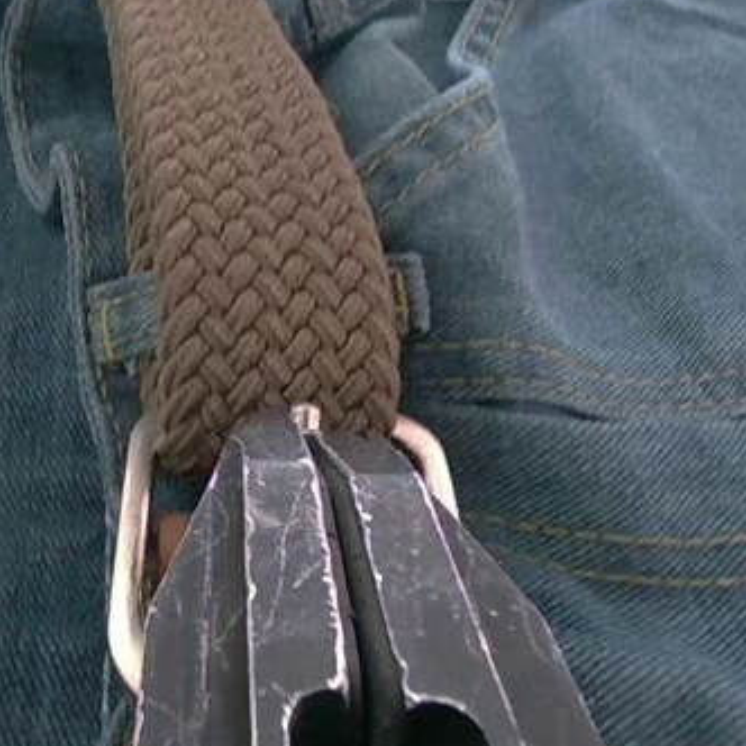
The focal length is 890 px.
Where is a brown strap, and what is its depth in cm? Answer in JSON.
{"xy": [250, 214], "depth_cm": 10.7}
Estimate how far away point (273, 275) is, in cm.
10.3
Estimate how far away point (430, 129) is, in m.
0.153
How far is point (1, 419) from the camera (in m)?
0.122
